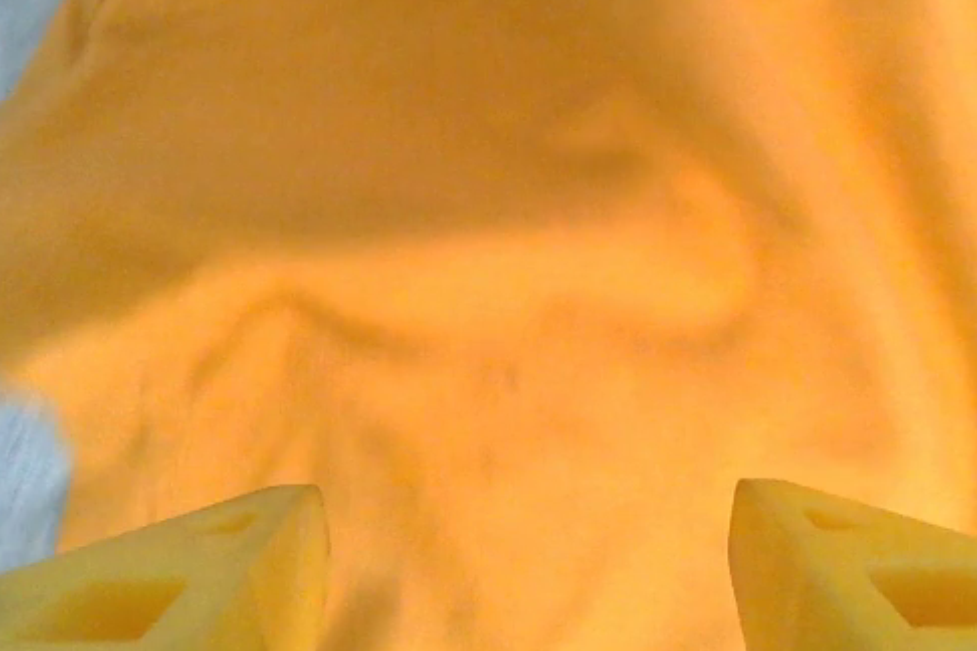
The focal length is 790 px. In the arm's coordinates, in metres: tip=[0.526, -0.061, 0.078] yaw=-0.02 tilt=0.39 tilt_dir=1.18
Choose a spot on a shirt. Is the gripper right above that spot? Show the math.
Shirt: pixel (545, 149)
Going straight down, the gripper lands at: (482, 395)
Offset right in the image: about 0.011 m
Offset up in the image: about 0.045 m
Image right, in the arm's axes = (cos(yaw), sin(yaw)) = (cos(-0.02), sin(-0.02)) = (1.000, -0.020)
Image up, in the arm's axes = (-sin(yaw), cos(yaw)) = (0.020, 1.000)
Move = offset right * image right + offset up * image up = 0.011 * (1.000, -0.020) + 0.045 * (0.020, 1.000) = (0.012, 0.045) m
New position = tip + move = (0.526, -0.061) + (0.012, 0.045) = (0.538, -0.016) m
Distance to move = sqrt(0.012^2 + 0.045^2) = 0.047 m
Lined up (within 0.02 m)? 0.047 >= 0.02, so no
